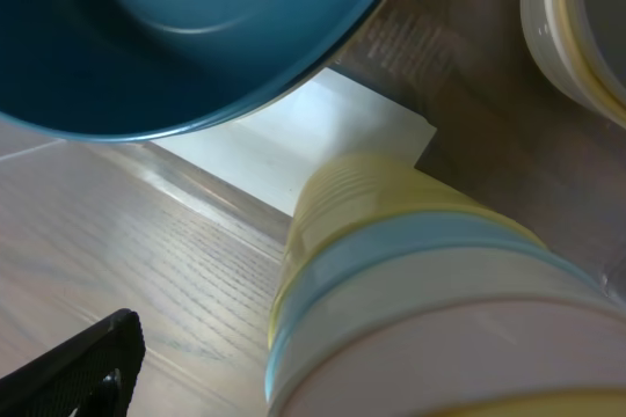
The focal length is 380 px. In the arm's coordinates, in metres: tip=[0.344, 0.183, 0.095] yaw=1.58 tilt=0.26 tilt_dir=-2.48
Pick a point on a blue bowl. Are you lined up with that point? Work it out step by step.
Blue bowl: at (103, 70)
Spot straight below the gripper: (304, 229)
Error right in the picture: about -0.071 m
Error up in the picture: about 0.073 m
Picture right, in the arm's axes = (cos(yaw), sin(yaw)) = (cos(1.58), sin(1.58)) = (-0.009, 1.000)
Picture up, in the arm's axes = (-sin(yaw), cos(yaw)) = (-1.000, -0.009)
Move = error right * picture right + error up * picture up = -0.071 * (-0.009, 1.000) + 0.073 * (-1.000, -0.009) = (-0.072, -0.072) m
New position = tip + move = (0.344, 0.183) + (-0.072, -0.072) = (0.272, 0.111) m
Length of the move = sqrt((-0.072)^2 + (-0.072)^2) = 0.102 m
Lined up (within 0.02 m)? 0.102 >= 0.02, so no
